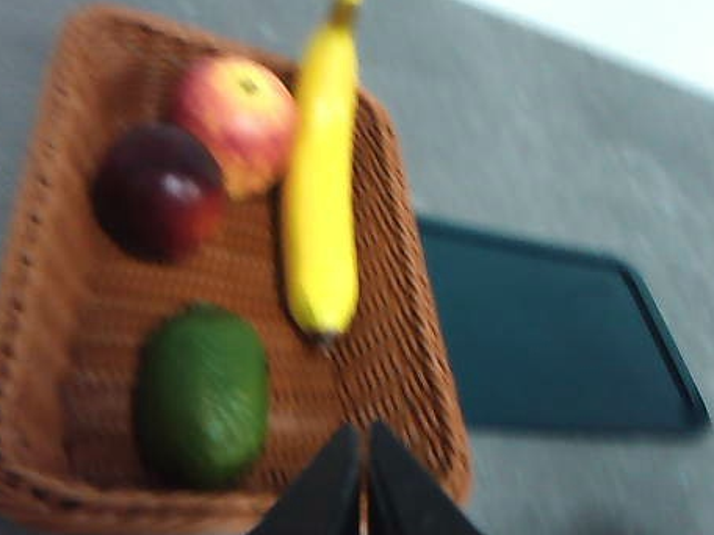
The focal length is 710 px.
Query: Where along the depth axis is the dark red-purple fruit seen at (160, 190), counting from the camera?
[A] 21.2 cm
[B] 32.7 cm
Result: B
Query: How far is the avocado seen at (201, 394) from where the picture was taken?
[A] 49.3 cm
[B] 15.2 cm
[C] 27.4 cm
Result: C
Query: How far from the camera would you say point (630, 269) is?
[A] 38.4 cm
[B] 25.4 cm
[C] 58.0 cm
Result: C
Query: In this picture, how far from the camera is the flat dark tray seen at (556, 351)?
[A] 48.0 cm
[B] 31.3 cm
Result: A
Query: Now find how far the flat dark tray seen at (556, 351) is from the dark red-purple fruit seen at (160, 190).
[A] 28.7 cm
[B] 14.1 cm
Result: A
